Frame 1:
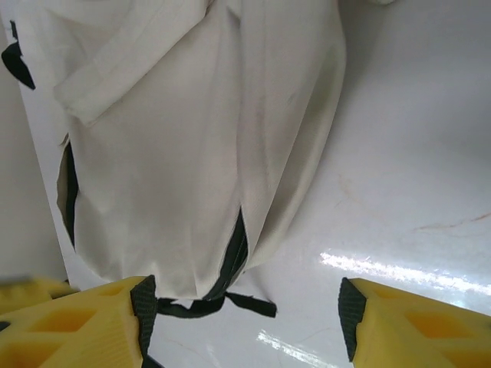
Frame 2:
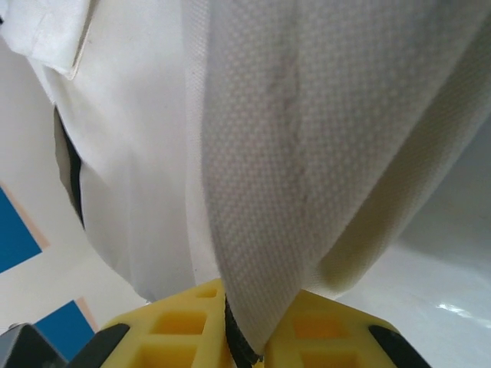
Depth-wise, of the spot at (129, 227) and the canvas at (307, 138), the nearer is the canvas at (307, 138).
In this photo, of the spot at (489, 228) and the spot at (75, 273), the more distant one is the spot at (75, 273).
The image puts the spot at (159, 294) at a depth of 9 inches.
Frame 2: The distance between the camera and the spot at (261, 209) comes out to 2 inches.
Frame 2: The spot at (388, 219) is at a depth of 3 inches.
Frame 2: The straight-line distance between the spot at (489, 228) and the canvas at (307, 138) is 2 inches.
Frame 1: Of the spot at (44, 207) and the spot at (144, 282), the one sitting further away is the spot at (44, 207).
